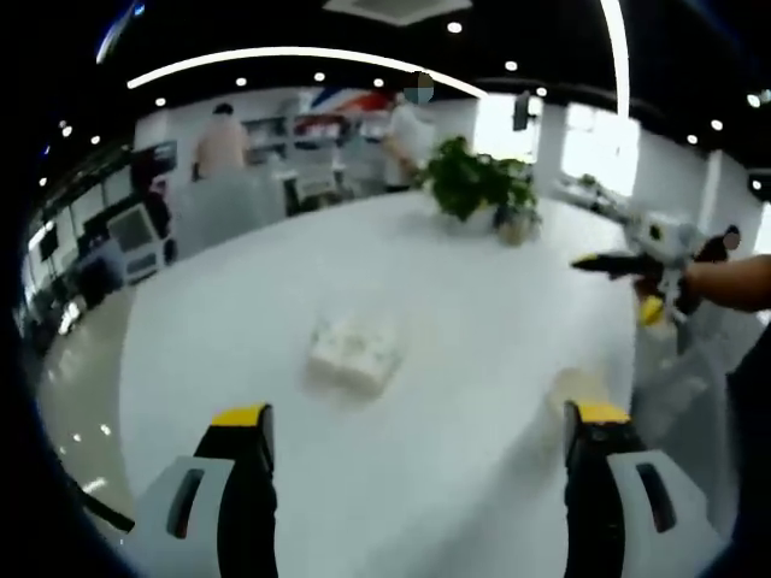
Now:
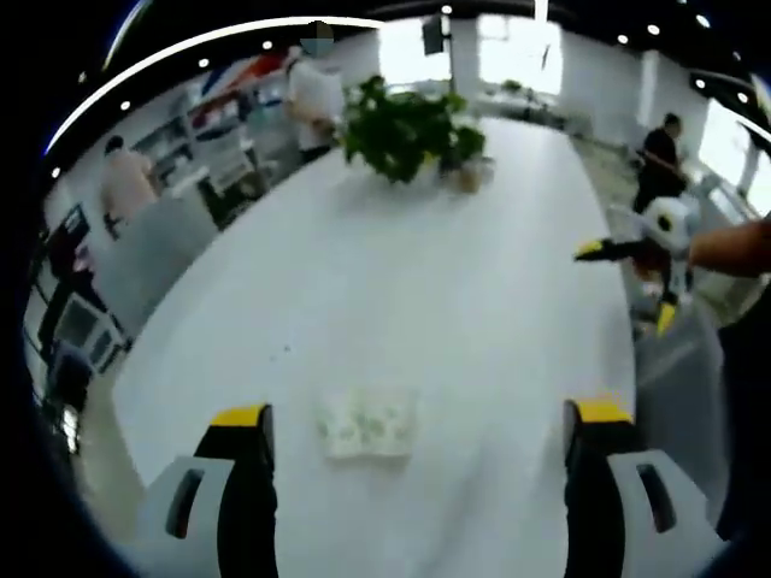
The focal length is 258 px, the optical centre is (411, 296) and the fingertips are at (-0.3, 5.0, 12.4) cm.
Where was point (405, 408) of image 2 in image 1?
[391, 340]
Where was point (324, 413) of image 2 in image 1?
[322, 323]
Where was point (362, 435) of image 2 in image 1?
[344, 350]
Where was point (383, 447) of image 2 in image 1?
[361, 363]
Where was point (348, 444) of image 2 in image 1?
[331, 349]
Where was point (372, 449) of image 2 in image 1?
[350, 363]
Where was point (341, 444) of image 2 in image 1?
[326, 347]
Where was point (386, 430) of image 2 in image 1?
[366, 349]
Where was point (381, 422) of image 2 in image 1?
[365, 339]
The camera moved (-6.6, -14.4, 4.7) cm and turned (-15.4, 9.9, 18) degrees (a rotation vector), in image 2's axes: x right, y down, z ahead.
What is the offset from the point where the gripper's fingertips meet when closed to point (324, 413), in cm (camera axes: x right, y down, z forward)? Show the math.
Match in image 1: (322, 323)
Lens distortion: too large to triangulate
Depth by eye ~ 27.3 cm
Right of the camera ~ -10.5 cm
Down from the camera ~ 14.1 cm
Offset = (right, down, depth) - fingertips = (-10.5, 14.1, 27.3) - (-0.3, 5.0, 12.4) = (-10.2, 9.1, 14.9) cm
If I closed now, would that point be between the fingertips? no
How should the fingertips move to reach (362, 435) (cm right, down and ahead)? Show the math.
Match in image 1: (344, 350)
Lens distortion: too large to triangulate
Depth by eye ~ 26.3 cm
Right of the camera ~ -5.8 cm
Down from the camera ~ 16.2 cm
Offset = (right, down, depth) - fingertips = (-5.8, 16.2, 26.3) - (-0.3, 5.0, 12.4) = (-5.5, 11.2, 13.9) cm
If I closed now, would that point be between the fingertips? no
